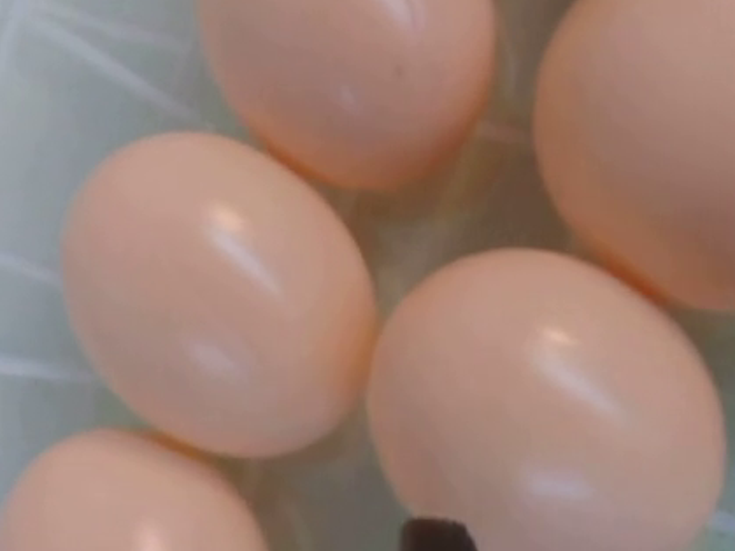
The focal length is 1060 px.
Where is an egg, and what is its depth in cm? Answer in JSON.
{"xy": [544, 420], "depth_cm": 12.6}
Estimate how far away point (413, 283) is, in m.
0.175
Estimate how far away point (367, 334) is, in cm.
14.9
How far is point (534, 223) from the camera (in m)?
0.169
